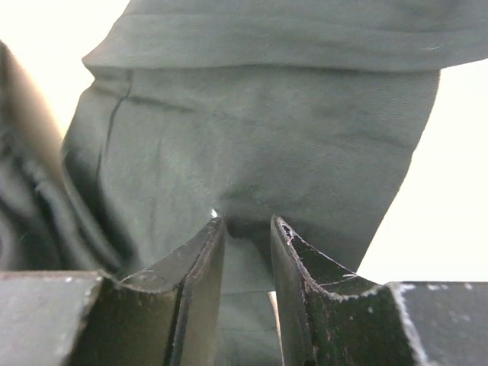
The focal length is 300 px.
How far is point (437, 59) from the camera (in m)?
0.112
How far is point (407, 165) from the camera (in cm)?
12.6
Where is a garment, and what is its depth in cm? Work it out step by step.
Pixel: (252, 110)
Edges: (108, 34), (388, 206)
Apparent size = sqrt((388 - 108)**2 + (206 - 34)**2) = 329 px
True size ~ 15.9 cm
Depth = focal length * true size / apparent size = 300 * 15.9 / 329 = 14.5 cm
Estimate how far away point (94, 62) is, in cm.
15.5
